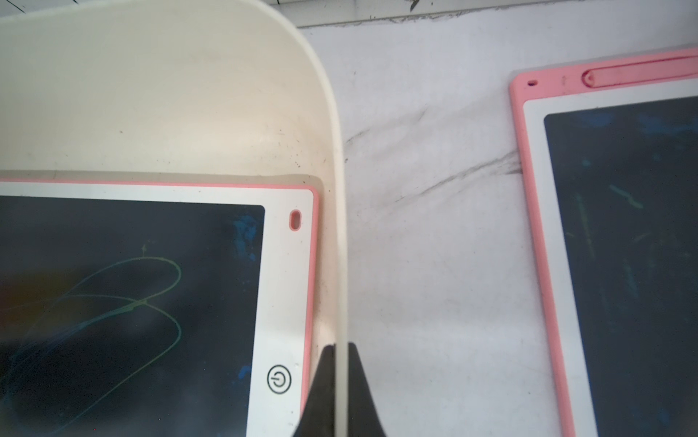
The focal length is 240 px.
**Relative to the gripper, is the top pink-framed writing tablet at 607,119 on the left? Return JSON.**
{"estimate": false}

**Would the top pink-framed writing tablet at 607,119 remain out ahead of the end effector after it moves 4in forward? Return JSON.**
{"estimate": false}

